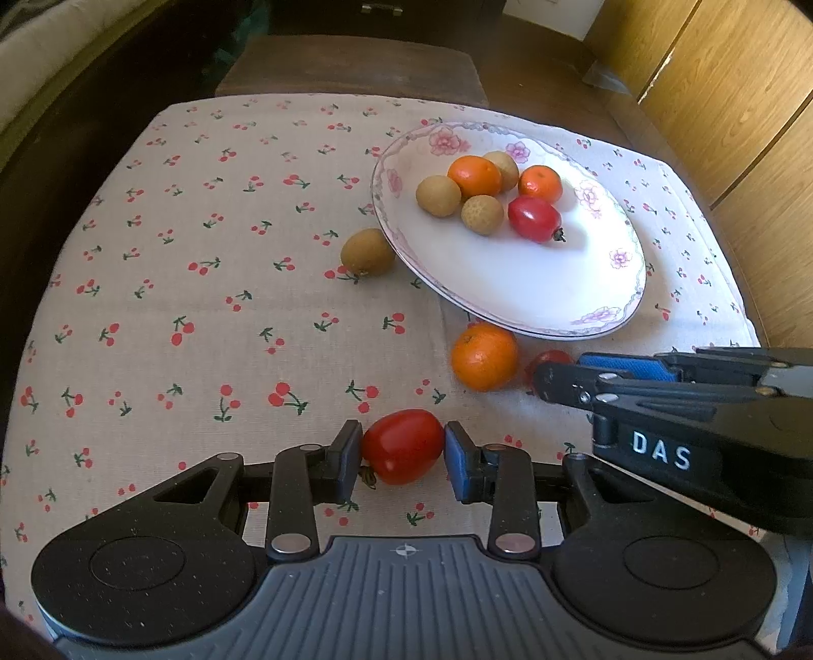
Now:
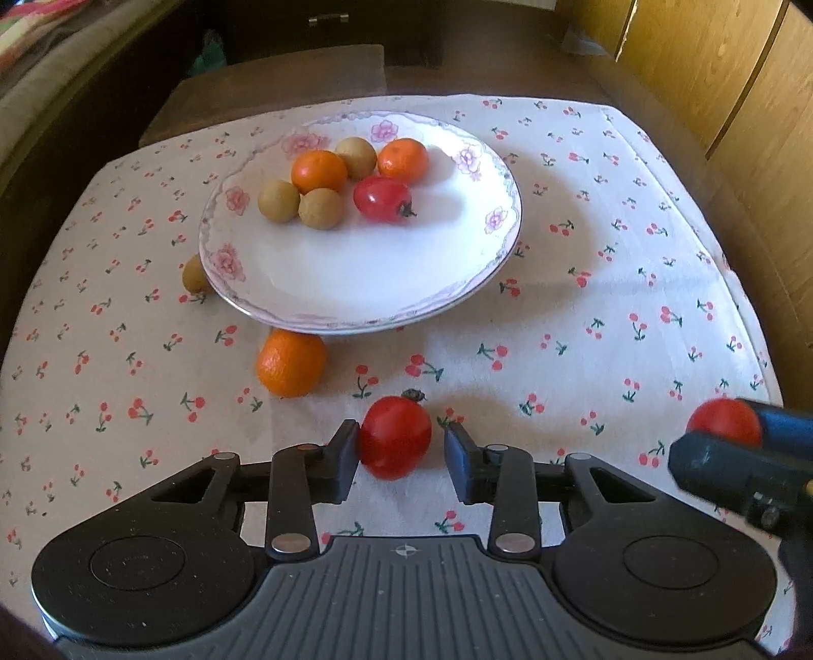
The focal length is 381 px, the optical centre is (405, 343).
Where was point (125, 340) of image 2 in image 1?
[251, 311]
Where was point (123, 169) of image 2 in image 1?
[199, 114]
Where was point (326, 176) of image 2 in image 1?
[489, 185]
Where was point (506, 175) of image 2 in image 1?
[626, 222]
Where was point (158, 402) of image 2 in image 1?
[314, 389]
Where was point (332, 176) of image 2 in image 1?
[493, 186]
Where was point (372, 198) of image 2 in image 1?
[530, 216]
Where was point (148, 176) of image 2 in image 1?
[239, 129]
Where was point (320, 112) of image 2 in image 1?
[436, 111]
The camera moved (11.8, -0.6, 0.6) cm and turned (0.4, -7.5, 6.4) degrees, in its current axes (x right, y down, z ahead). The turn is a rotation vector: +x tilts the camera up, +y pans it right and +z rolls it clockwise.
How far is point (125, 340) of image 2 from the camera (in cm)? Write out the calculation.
Same point in image 1: (251, 311)
Lens distortion: too large to triangulate
Estimated depth ~ 19.0 cm
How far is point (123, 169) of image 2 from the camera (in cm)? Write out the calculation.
Same point in image 1: (199, 114)
Lens distortion: too large to triangulate
Estimated depth ~ 27.8 cm
